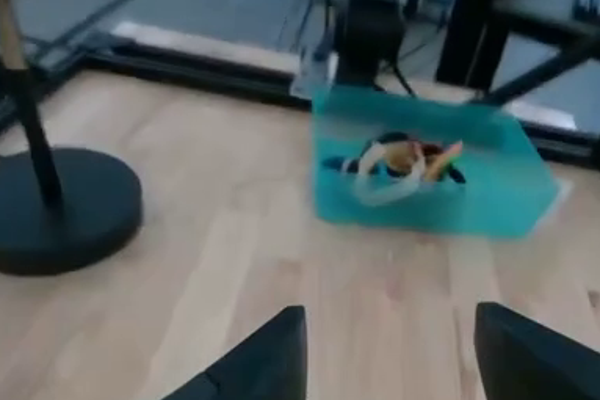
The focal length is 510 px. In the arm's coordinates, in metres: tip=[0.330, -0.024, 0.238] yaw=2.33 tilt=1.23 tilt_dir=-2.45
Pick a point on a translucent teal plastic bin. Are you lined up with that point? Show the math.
Translucent teal plastic bin: pixel (495, 207)
Where the gripper would land if it went straight down: below the picture
Offset right in the picture ≈ 0.185 m
Offset up in the picture ≈ 0.340 m
Picture right, in the arm's axes = (cos(yaw), sin(yaw)) = (cos(2.33), sin(2.33)) = (-0.688, 0.725)
Picture up, in the arm's axes = (-sin(yaw), cos(yaw)) = (-0.725, -0.688)
Move = offset right · picture right + offset up · picture up = 0.185 · (-0.688, 0.725) + 0.340 · (-0.725, -0.688) = (-0.374, -0.100) m
Goal = tip + move = (0.330, -0.024) + (-0.374, -0.100) = (-0.044, -0.124) m
Distance to move = √((-0.374)² + (-0.100)²) = 0.387 m
Lined up (within 0.02 m)? 0.387 ≥ 0.02, so no
